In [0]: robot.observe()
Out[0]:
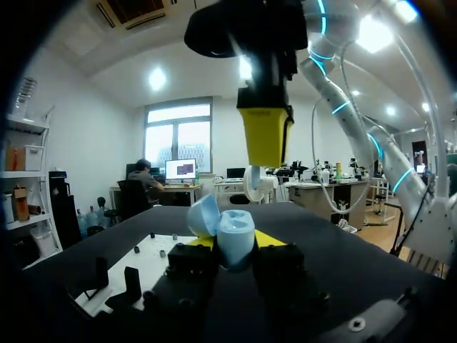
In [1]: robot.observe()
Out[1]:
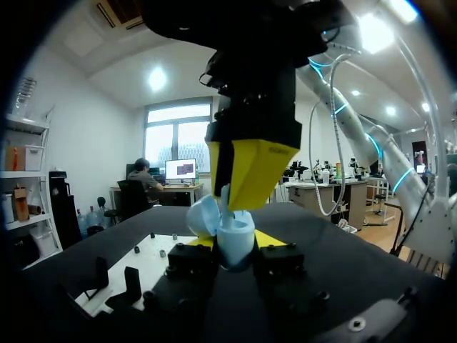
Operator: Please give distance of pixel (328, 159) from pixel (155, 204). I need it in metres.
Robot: about 3.27 m
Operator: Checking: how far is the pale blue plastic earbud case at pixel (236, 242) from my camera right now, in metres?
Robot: about 0.08 m
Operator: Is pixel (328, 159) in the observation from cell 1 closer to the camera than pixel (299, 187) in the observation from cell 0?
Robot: no
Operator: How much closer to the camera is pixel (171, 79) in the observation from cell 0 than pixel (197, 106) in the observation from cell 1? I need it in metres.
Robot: 0.91 m
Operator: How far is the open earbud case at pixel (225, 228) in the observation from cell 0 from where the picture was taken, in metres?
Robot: about 0.09 m
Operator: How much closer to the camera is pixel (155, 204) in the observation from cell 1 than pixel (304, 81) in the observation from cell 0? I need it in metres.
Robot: 0.36 m
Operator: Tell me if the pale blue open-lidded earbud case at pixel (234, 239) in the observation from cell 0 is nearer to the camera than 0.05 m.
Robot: no
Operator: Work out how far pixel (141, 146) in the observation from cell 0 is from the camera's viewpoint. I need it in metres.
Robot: about 2.82 m
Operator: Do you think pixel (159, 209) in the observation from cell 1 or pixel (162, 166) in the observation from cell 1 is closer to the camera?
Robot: pixel (159, 209) in the observation from cell 1
